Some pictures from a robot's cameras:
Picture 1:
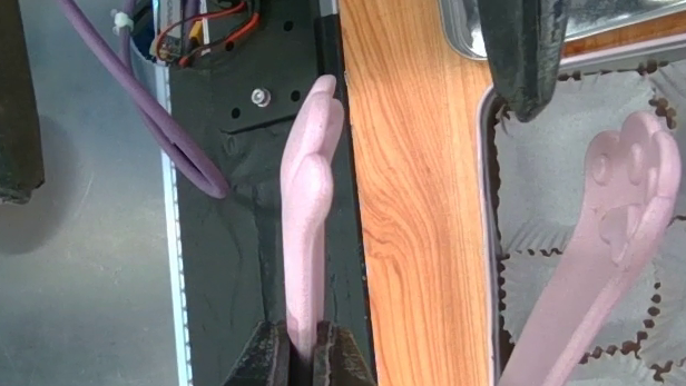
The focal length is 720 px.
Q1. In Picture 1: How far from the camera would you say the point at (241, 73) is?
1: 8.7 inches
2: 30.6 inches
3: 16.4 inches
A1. 3: 16.4 inches

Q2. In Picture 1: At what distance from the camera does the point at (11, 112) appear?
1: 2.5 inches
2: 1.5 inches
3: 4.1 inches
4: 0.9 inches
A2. 3: 4.1 inches

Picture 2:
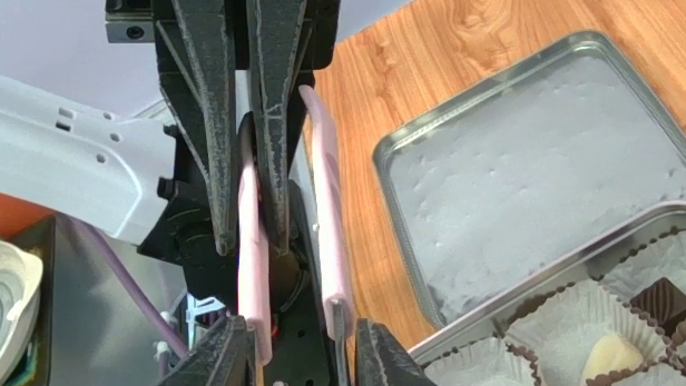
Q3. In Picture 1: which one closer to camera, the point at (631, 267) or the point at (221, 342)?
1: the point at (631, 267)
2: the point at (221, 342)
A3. 1: the point at (631, 267)

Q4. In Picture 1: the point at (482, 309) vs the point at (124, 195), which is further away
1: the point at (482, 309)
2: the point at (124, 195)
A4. 2: the point at (124, 195)

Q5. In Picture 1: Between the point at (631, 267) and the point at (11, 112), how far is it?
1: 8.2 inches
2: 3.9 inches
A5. 2: 3.9 inches

